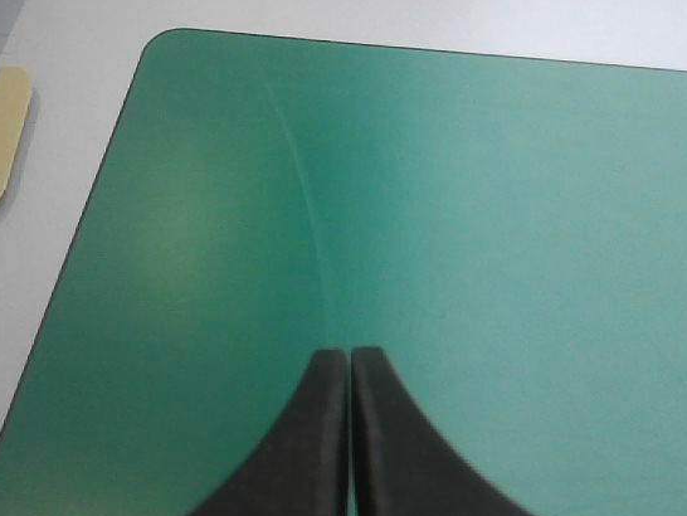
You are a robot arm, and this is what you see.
Q: Report the depth value at the spot at column 147, row 475.
A: around 37.3 centimeters
Q: the depth at the spot at column 380, row 458?
A: around 8.1 centimeters
Q: The spot at column 159, row 395 closer than the spot at column 258, row 473? Write 1 for yes and 0 for no.
A: 0
Q: What's the spatial distance between the spot at column 540, row 483 and the spot at column 380, row 458?
A: around 32.8 centimeters
Q: Could you work out the distance between the spot at column 258, row 473 and the spot at column 147, row 475?
A: around 32.9 centimeters
Q: Say the depth of the spot at column 468, row 307.
A: around 42.0 centimeters
Q: How far do you reckon the spot at column 468, row 307 is from the spot at column 481, row 327?
A: around 1.6 centimeters
